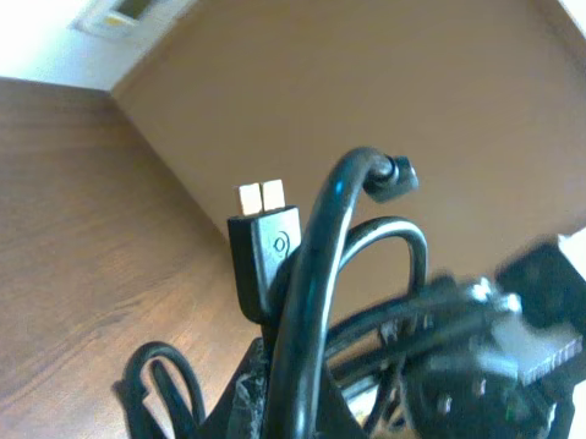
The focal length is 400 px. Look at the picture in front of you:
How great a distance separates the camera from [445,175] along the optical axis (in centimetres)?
84.0

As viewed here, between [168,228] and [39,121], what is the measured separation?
0.28m

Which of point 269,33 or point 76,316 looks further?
point 269,33

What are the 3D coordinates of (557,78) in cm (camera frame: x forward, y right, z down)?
(77.0, 51.6, -27.4)

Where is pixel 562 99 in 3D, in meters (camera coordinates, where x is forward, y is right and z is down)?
(0.776, 0.529, -0.235)

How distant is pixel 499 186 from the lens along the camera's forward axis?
2.711ft

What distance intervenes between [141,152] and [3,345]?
546 mm

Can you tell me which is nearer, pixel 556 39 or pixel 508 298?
pixel 508 298

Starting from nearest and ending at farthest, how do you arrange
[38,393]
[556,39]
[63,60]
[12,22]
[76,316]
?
1. [38,393]
2. [76,316]
3. [12,22]
4. [63,60]
5. [556,39]

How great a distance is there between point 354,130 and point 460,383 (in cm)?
70.4

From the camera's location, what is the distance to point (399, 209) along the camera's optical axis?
0.87 meters

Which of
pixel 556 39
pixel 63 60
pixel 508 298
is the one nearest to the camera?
pixel 508 298

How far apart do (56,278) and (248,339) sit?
1.192 ft

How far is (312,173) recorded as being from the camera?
2.903ft

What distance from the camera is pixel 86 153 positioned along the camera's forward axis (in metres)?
0.69

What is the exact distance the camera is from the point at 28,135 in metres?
0.60

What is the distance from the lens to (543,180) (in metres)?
0.81

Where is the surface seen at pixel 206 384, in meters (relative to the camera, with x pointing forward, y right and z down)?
(0.578, -0.127, 0.242)

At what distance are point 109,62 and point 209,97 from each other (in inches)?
8.38

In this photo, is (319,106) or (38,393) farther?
(319,106)

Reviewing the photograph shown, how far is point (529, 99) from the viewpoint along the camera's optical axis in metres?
0.79

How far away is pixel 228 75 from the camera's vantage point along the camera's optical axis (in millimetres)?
873

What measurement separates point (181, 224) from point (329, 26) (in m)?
0.51
